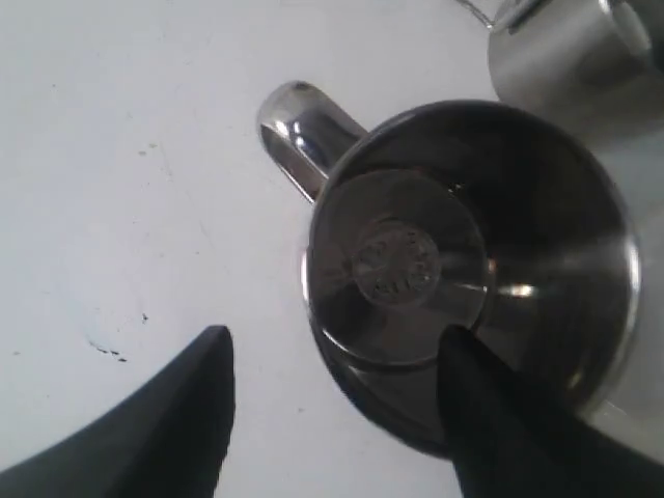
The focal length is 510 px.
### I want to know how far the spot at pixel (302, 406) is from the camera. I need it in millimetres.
It's about 188 mm away.

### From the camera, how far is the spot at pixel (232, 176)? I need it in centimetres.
19.4 cm from the camera.

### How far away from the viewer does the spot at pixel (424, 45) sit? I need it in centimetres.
The spot at pixel (424, 45) sits about 21.1 cm away.

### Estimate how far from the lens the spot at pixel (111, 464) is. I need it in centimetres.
The camera is 6.6 cm from the spot at pixel (111, 464).

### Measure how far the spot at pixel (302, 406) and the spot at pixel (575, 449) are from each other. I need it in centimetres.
I'd say 13.1 cm.

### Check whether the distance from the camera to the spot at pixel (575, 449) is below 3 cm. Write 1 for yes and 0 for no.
0

